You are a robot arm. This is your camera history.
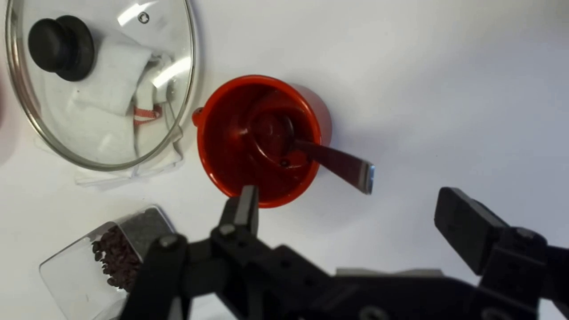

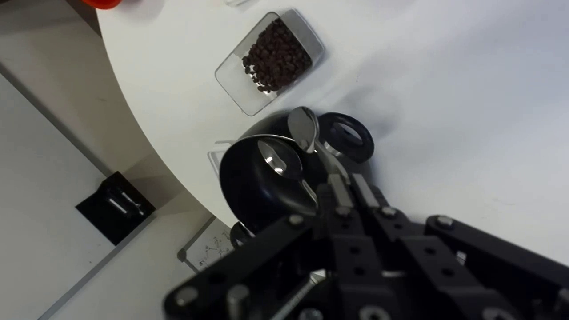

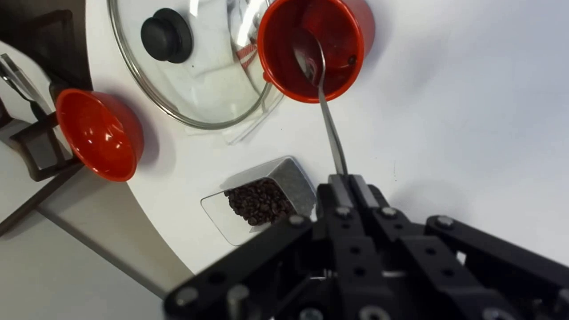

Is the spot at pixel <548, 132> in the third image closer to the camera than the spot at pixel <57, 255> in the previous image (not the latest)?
yes
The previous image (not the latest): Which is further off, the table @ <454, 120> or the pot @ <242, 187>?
pot
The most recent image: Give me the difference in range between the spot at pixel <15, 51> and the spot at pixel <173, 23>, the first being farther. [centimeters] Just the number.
88.9
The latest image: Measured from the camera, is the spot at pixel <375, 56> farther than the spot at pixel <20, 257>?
no
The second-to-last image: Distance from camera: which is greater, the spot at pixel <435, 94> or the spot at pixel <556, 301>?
spot at pixel <435, 94>
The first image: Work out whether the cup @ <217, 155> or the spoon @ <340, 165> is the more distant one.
cup
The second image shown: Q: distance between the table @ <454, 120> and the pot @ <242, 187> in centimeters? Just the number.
36.3
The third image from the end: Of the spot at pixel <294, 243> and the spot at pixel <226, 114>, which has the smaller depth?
spot at pixel <226, 114>
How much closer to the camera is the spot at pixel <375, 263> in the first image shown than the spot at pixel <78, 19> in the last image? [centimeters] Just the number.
113.0
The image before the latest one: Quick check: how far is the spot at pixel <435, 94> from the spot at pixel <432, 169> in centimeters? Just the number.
12.0
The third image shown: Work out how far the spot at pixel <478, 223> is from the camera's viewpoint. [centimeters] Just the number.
36.8
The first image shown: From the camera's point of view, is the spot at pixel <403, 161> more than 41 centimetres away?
no
